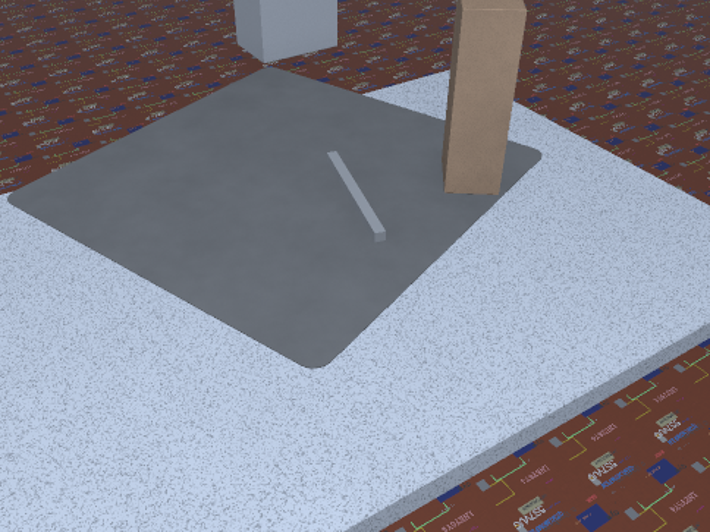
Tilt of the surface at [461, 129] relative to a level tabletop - 90 degrees
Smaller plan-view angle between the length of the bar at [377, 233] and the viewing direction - 19 degrees
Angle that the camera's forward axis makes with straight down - 52 degrees
